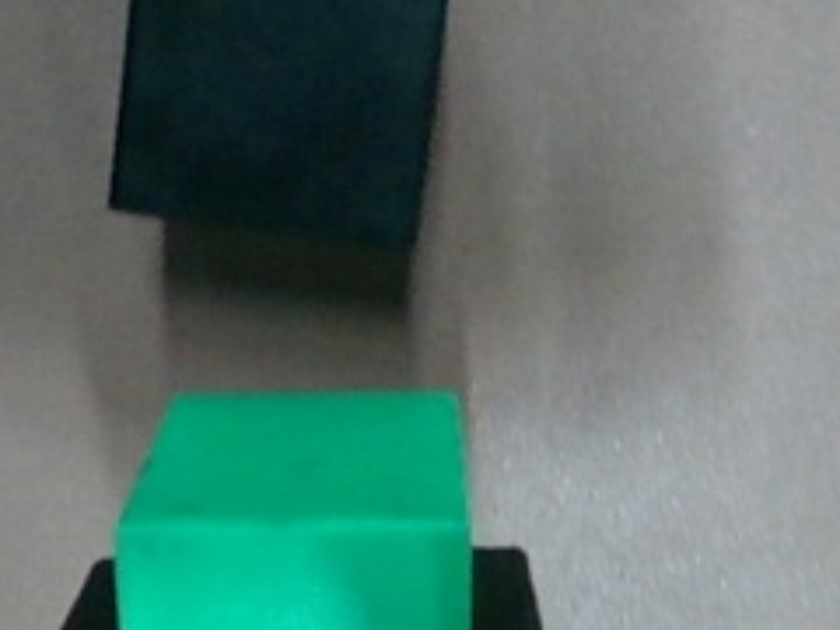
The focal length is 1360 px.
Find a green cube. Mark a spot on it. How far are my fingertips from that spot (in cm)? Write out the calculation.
Where the fingertips would meet: pixel (307, 624), depth ≈ 16.4 cm
Green cube: pixel (299, 530), depth ≈ 13.3 cm
Ahead = object depth − fingertip depth = 13.3 − 16.4 = -3.1 cm
Right of the fingertips ≈ 0.1 cm
Down from the fingertips ≈ -2.1 cm
Straight-line distance = √(ahead² + right² + down²) = √((-3.1)² + 0.1² + (-2.1)²) = 3.7 cm
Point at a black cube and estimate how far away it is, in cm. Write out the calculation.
Location: (285, 40)
Edges: (128, 57), (434, 94)
Apparent span = √((434 − 128)² + (94 − 57)²) = 308 px
Actual span ≈ 3.4 cm
Distance from the camera = focal length × actual span / apparent span = 1360 × 3.4 / 308 = 15.0 cm
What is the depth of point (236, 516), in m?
0.14
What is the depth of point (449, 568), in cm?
13.3
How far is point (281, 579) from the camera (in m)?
0.13
